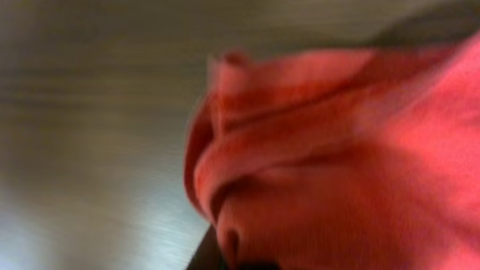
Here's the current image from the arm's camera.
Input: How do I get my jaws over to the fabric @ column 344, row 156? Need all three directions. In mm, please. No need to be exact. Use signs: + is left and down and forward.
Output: [-41, -21, +16]
